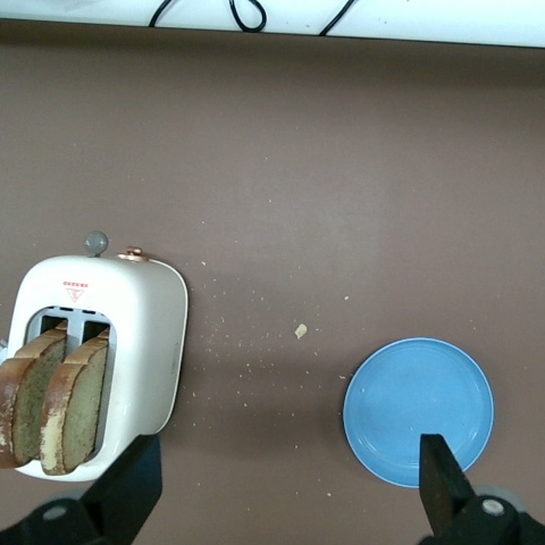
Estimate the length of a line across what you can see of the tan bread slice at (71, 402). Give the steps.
True size ~ 10.7 cm
Edges: (62, 474), (79, 346)
Size in pixels = sqrt((79 - 62)**2 + (474 - 346)**2) = 129 px
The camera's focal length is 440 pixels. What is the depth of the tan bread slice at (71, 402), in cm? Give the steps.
Depth = focal length * true size / size in pixels = 440 * 10.7 / 129 = 36.5 cm
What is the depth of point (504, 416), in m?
0.60
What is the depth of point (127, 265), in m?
0.46
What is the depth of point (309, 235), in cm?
59.1
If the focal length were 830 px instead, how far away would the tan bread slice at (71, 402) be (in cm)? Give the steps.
Depth = focal length * true size / size in pixels = 830 * 10.7 / 129 = 68.8 cm
